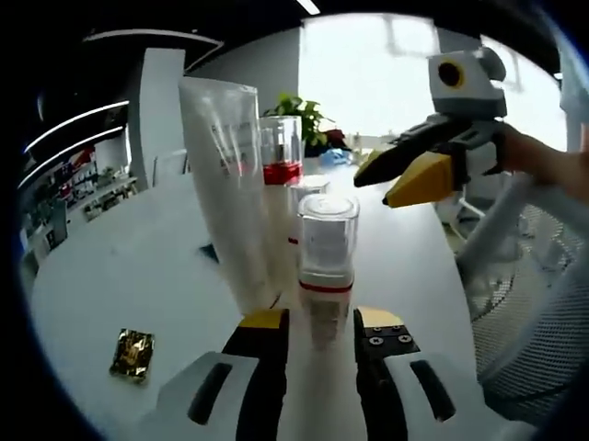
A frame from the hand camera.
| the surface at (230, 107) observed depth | 0.08 metres |
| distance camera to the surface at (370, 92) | 1.76 metres |
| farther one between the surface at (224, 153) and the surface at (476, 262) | the surface at (476, 262) |
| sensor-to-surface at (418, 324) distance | 0.15 metres |
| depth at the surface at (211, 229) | 0.09 metres |
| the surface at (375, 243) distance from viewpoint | 0.28 metres |
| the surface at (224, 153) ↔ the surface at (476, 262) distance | 0.30 metres |
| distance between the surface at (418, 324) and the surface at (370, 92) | 2.34 metres |
